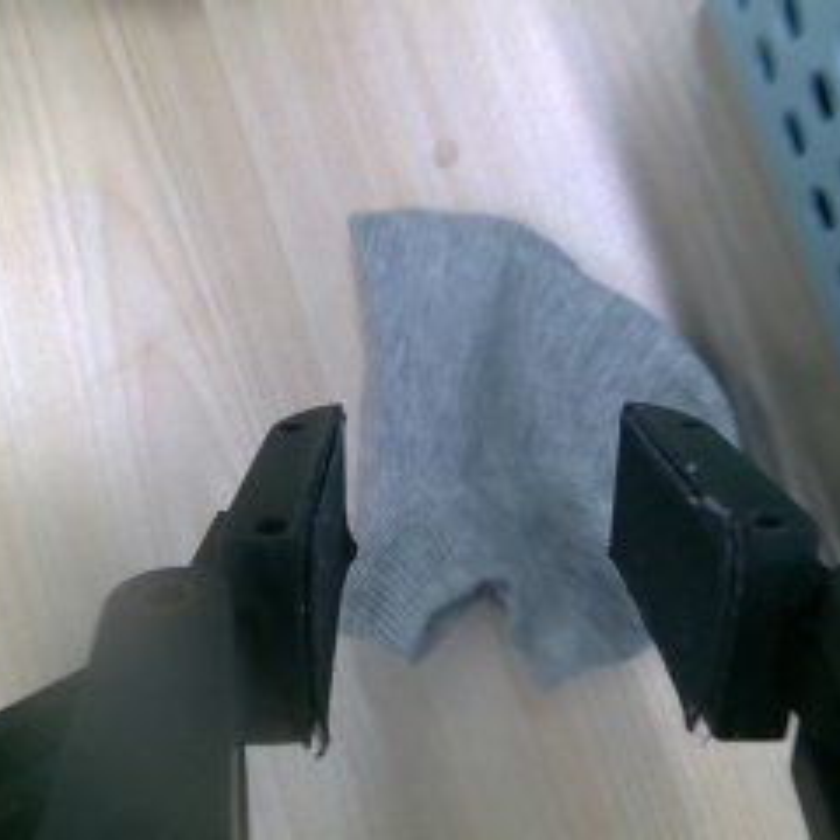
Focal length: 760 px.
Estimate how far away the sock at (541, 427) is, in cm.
15.6
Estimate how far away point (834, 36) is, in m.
0.113
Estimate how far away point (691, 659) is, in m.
0.080
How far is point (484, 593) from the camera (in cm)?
16.4
